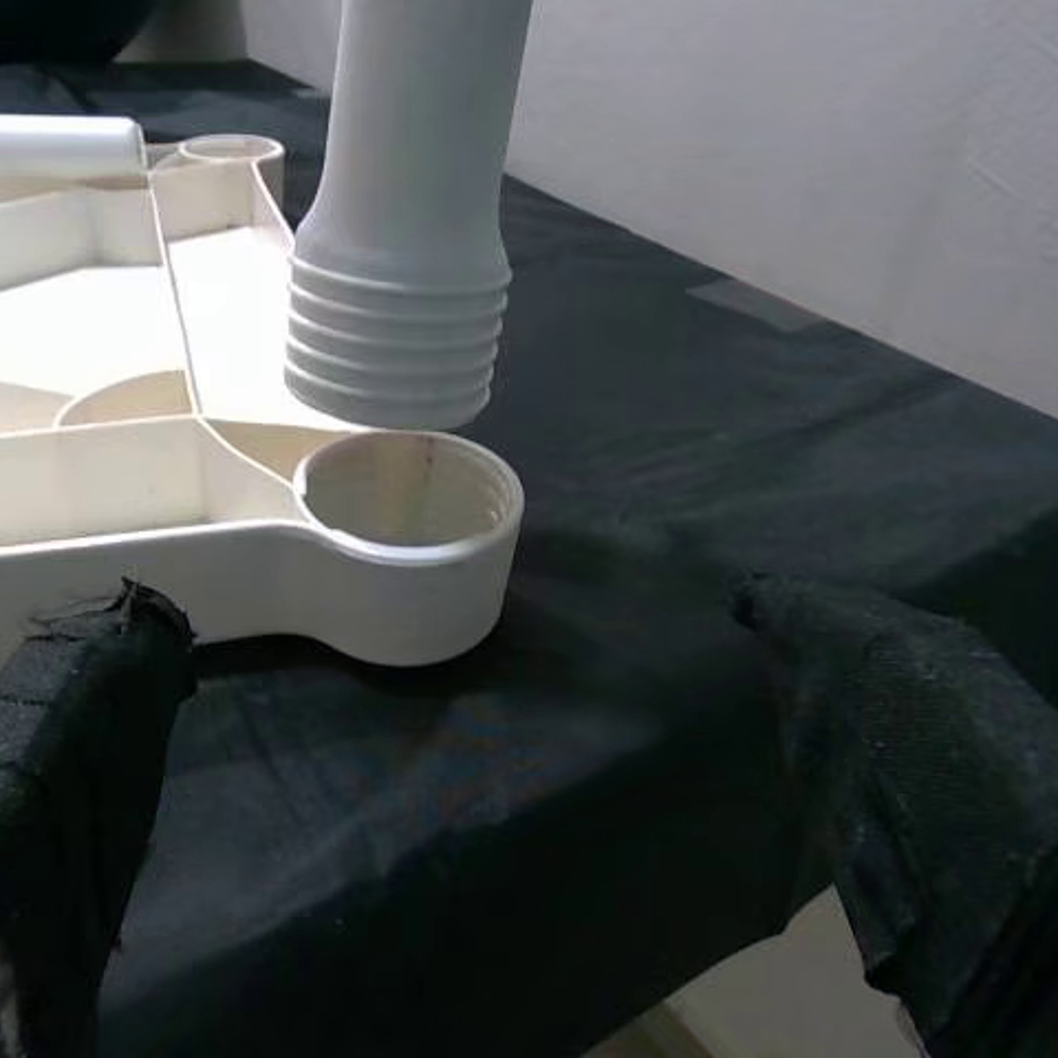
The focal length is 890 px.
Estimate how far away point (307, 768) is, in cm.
17.8
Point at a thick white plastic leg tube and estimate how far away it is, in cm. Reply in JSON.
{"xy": [400, 274], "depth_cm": 17.4}
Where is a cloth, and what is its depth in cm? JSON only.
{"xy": [479, 854], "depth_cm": 17.2}
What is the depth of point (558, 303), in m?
0.39
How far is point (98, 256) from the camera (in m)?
0.41
